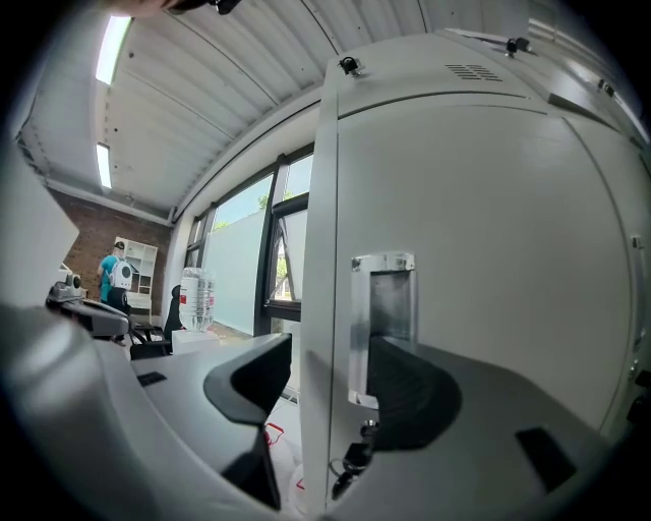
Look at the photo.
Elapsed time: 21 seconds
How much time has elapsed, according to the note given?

The elapsed time is 21 seconds.

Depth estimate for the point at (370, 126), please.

12.6 centimetres

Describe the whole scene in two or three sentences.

A wide-angle view shows a large pale grey cabinet-like panel with a metal-framed recess and keys hanging beside it, with a grey and black gripper in front. To the left are tall windows, a pack of clear plastic bottles and a person standing near white shelves by a brick wall. Long lights hang from a white corrugated ceiling.

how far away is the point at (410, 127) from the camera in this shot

10.4 centimetres

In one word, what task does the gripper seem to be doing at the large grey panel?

Opening

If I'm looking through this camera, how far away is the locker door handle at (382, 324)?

9.2 centimetres

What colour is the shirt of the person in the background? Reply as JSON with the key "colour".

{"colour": "teal"}

